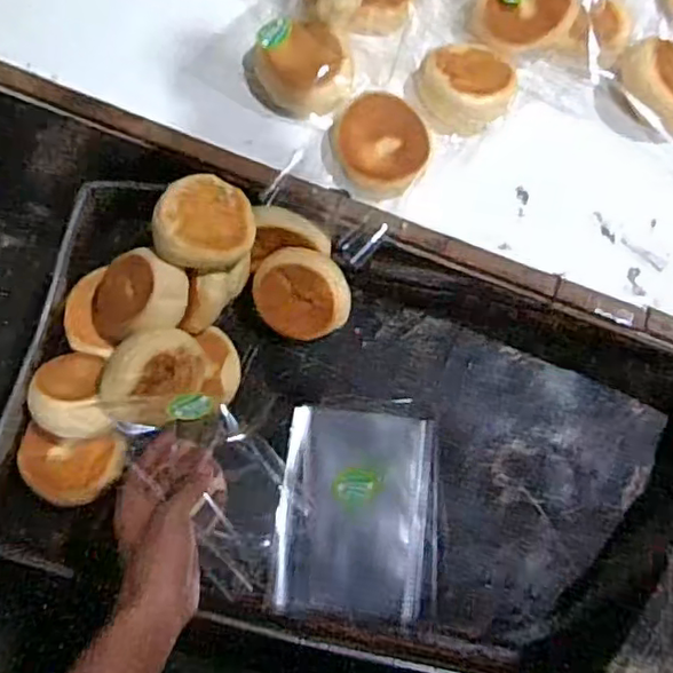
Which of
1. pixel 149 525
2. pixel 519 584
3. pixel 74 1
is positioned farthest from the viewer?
pixel 74 1

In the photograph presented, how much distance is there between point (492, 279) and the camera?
652 millimetres

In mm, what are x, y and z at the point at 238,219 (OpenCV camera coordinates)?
(-93, -112, 656)

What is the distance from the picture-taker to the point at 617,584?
2.192 feet

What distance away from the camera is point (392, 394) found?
0.71 m

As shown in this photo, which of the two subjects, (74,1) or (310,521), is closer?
(310,521)

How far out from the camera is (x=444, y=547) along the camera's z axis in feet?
2.18

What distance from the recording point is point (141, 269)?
651mm

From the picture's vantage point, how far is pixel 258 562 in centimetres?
63.8

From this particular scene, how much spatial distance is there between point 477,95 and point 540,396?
30.7cm

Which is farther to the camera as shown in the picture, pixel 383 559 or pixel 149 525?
pixel 383 559

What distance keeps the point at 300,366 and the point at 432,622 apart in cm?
27.6

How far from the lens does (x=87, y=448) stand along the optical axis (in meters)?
0.66

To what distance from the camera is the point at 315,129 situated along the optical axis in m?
0.69

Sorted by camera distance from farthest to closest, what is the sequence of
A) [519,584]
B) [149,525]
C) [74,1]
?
[74,1]
[519,584]
[149,525]

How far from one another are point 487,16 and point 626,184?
0.722 ft

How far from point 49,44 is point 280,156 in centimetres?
27.5

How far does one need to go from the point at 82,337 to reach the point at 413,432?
1.145ft

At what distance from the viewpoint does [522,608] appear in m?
0.65

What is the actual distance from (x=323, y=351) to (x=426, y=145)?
0.23 m

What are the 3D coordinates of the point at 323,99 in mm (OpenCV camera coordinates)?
(-13, -234, 679)

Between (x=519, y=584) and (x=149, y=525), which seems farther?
(x=519, y=584)

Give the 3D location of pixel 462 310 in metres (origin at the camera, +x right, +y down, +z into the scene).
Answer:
(0.133, -0.027, 0.727)
